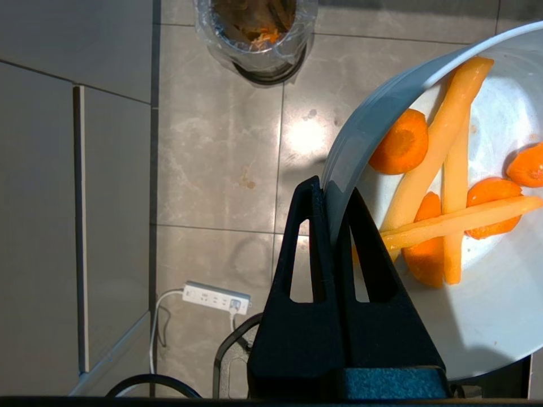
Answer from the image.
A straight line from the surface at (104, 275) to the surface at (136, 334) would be 11 inches long.
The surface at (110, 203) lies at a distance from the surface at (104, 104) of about 9 inches.
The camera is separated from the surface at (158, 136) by 45 inches.
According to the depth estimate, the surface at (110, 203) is 33 inches from the camera.
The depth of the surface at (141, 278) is 41 inches.
